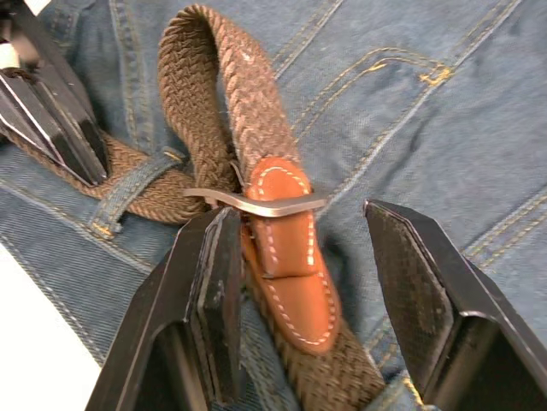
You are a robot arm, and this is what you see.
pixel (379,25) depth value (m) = 0.185
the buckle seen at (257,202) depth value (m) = 0.100
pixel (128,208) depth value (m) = 0.133
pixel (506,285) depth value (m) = 0.127
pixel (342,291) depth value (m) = 0.126
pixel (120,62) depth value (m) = 0.185
